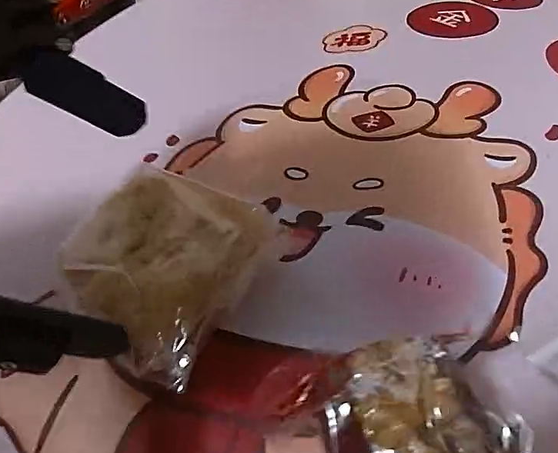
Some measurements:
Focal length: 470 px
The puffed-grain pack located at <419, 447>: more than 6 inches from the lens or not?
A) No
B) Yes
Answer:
A) No
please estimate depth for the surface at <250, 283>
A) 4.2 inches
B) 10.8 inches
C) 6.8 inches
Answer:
C) 6.8 inches
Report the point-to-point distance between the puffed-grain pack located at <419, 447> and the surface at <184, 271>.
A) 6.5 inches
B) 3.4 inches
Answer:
B) 3.4 inches
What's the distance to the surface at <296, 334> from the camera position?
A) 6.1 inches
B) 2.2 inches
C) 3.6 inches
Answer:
A) 6.1 inches
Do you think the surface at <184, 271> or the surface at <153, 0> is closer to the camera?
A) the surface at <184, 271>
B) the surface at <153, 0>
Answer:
A) the surface at <184, 271>
